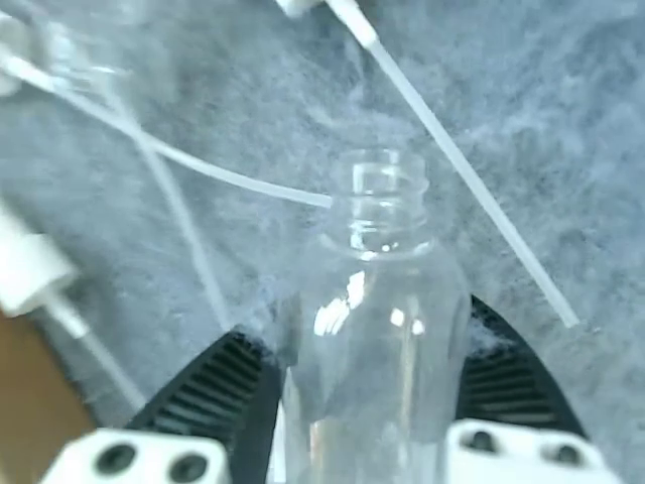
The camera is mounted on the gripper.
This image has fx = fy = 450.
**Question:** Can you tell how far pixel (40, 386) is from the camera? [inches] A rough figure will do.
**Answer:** roughly 6 inches

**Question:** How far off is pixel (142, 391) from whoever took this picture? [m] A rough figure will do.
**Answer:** roughly 0.17 meters

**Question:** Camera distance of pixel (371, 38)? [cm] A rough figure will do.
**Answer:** roughly 11 centimeters

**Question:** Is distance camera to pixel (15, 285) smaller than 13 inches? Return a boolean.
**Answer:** true

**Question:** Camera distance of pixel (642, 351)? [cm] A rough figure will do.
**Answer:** roughly 13 centimeters

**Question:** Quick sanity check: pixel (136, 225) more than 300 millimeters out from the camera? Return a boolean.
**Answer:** false

